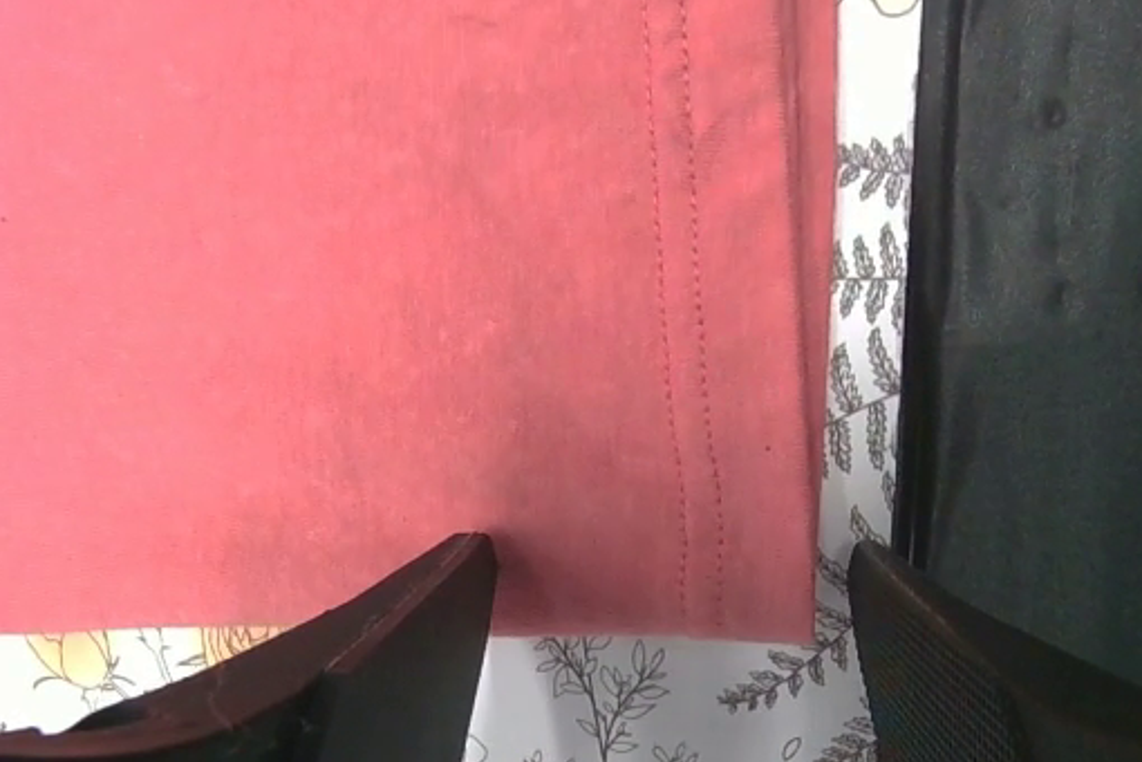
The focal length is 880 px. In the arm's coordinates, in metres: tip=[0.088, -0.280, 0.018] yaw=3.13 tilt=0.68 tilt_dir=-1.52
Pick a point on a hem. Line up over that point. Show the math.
Hem: at (746, 444)
Where the gripper would land: (664, 558)
Gap right in the image ≈ 0.013 m
Gap up in the image ≈ 0.020 m
Image right, in the arm's axes = (cos(yaw), sin(yaw)) = (cos(3.13), sin(3.13)) = (-1.000, 0.012)
Image up, in the arm's axes = (-sin(yaw), cos(yaw)) = (-0.012, -1.000)
Move = gap right × image right + gap up × image up = 0.013 × (-1.000, 0.012) + 0.020 × (-0.012, -1.000) = (-0.013, -0.020) m
Goal = tip + move = (0.088, -0.280) + (-0.013, -0.020) = (0.075, -0.300) m
Length of the move = √((-0.013)² + (-0.020)²) = 0.024 m
Lined up already (within 0.02 m)? 0.024 ≥ 0.02, so no
